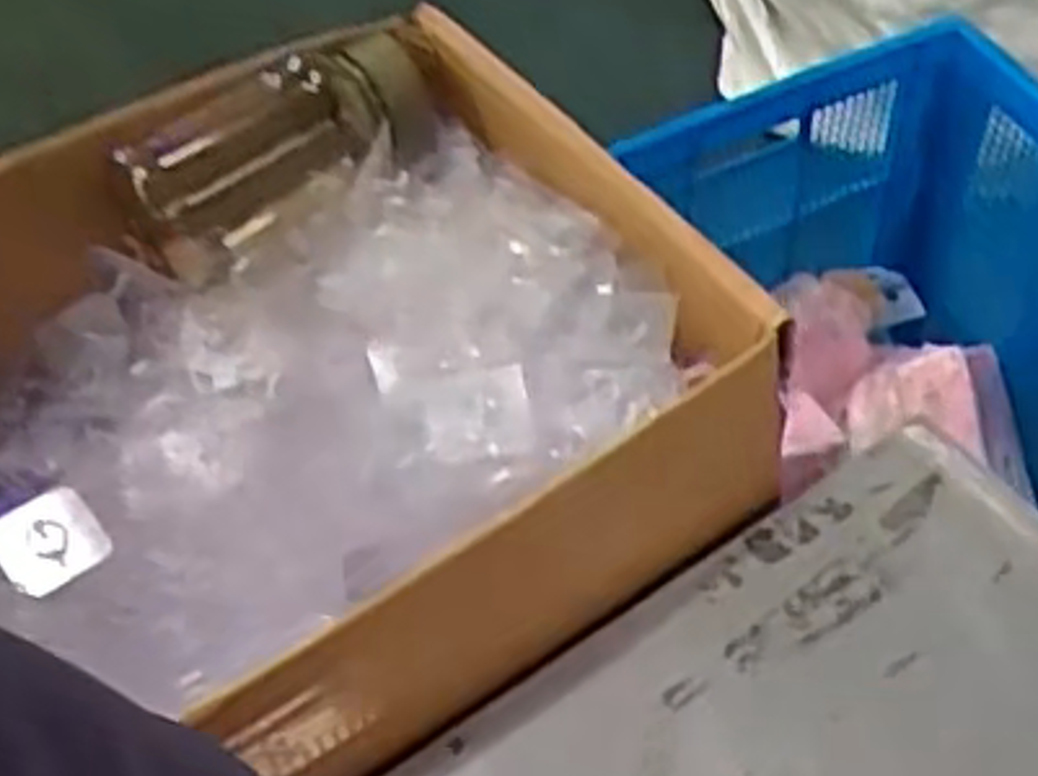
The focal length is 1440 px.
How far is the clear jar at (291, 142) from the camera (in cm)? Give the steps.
Edges: (132, 241), (425, 69)
Actual span ≈ 20.6 cm
Span in the image = sqrt((425 - 132)^2 + (241 - 69)^2) = 340 px
Depth = focal length * actual span / span in the image = 1440 * 20.6 / 340 = 87.2 cm
